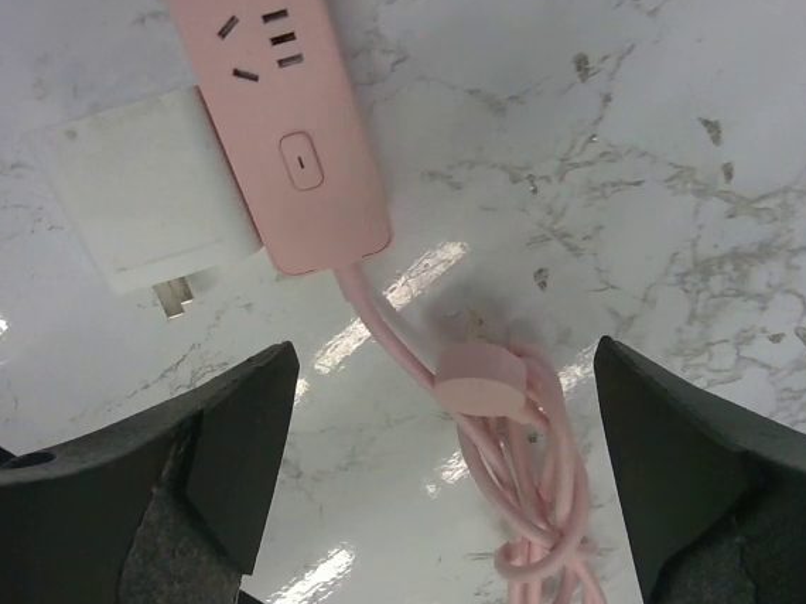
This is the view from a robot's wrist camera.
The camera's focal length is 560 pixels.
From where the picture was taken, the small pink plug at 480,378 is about 20.5 centimetres away.
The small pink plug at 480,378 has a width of 3.4 centimetres.
